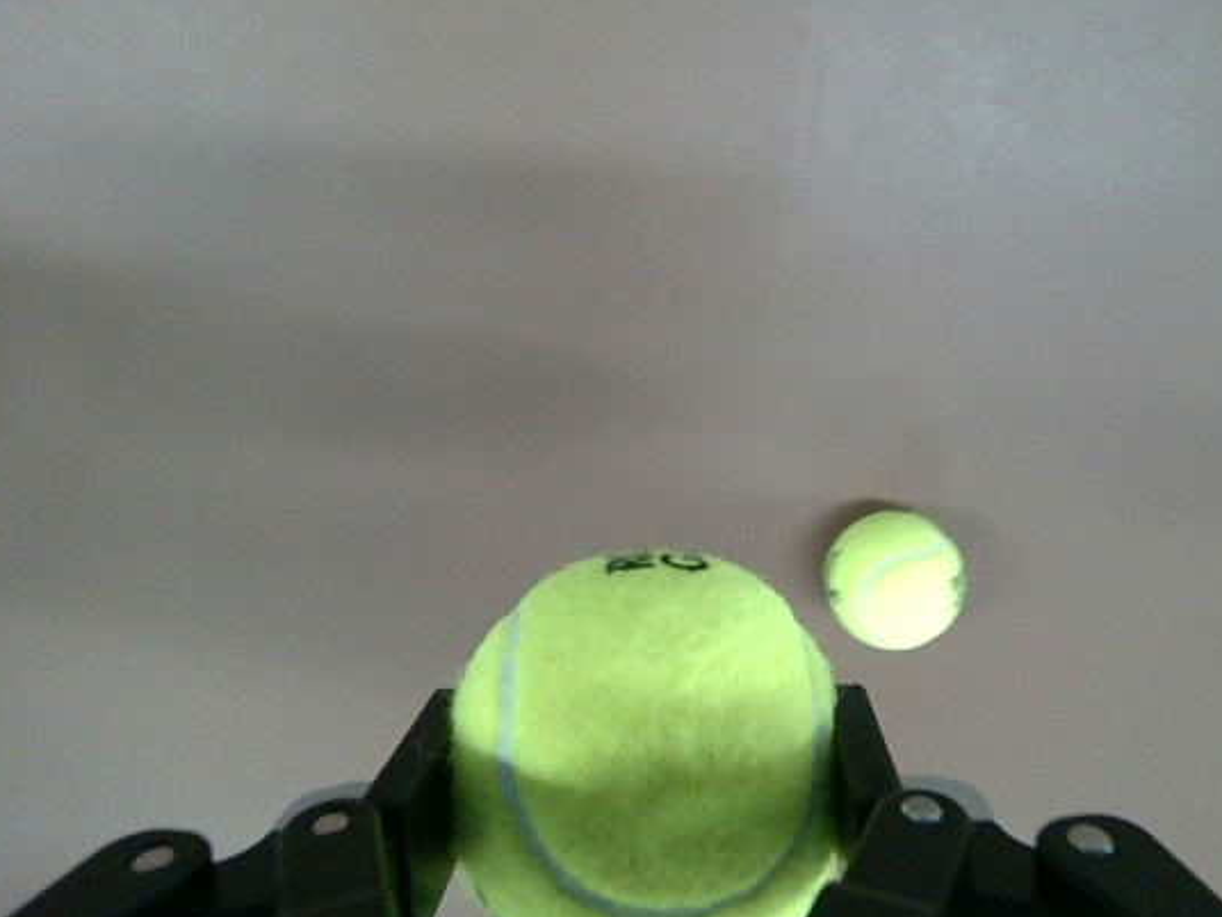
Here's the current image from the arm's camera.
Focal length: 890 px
The tennis ball at 892,569 is approximately 3 inches in width.
